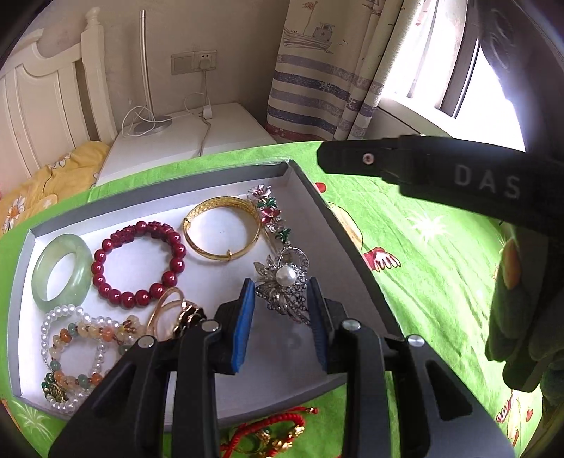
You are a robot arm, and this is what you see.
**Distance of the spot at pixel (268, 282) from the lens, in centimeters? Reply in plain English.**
The estimated depth of the spot at pixel (268, 282) from the camera is 12.7 centimeters.

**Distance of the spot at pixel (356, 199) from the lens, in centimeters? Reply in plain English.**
The estimated depth of the spot at pixel (356, 199) from the camera is 21.4 centimeters.

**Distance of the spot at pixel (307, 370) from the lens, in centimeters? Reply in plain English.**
The estimated depth of the spot at pixel (307, 370) from the camera is 11.0 centimeters.

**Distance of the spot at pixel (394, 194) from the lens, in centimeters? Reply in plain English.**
The estimated depth of the spot at pixel (394, 194) from the camera is 23.2 centimeters.

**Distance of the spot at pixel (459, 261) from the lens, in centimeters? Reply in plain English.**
The estimated depth of the spot at pixel (459, 261) from the camera is 17.6 centimeters.

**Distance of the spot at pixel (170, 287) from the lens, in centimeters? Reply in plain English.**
The estimated depth of the spot at pixel (170, 287) from the camera is 12.9 centimeters.

